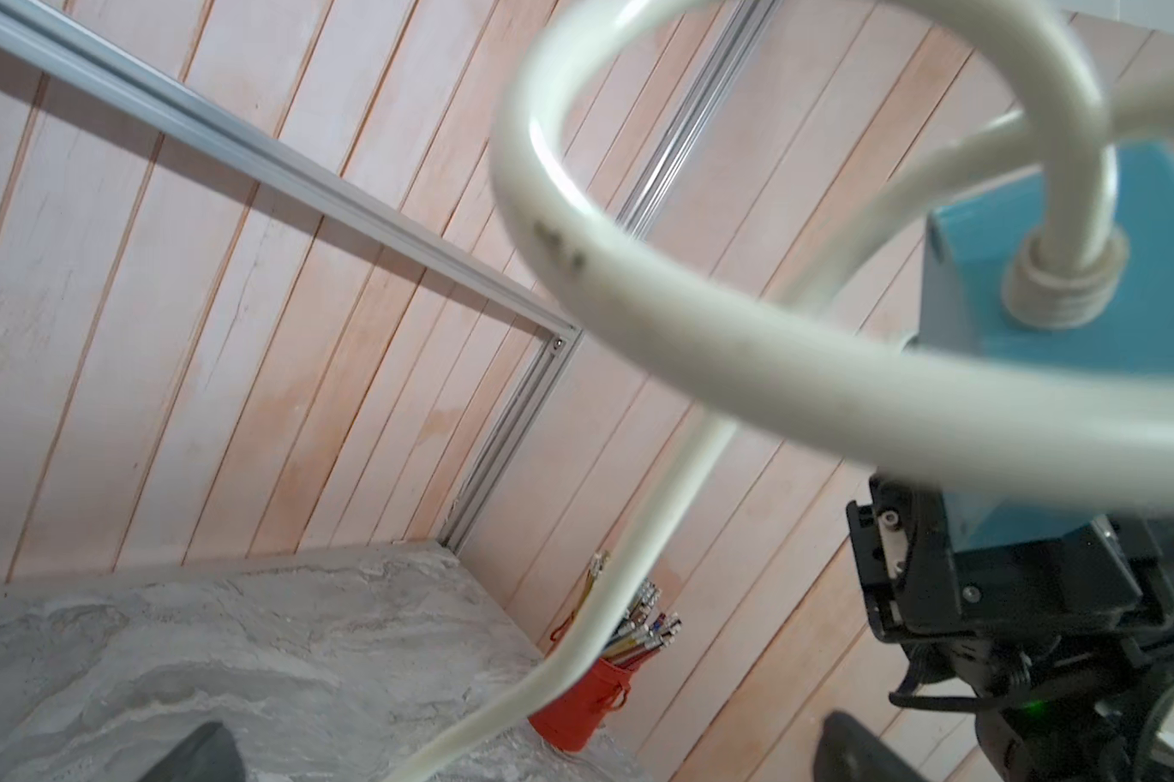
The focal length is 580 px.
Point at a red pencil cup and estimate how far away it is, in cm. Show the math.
Pixel: (570, 719)
Endpoints: (547, 740), (629, 670)
Apparent span = sqrt((629 - 547)**2 + (740 - 670)**2) = 108 px
Actual span ~ 11.9 cm
Depth = focal length * actual span / apparent span = 580 * 11.9 / 108 = 63.9 cm
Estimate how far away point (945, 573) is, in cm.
23.0
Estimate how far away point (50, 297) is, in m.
0.40
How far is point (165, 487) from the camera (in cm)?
53.3
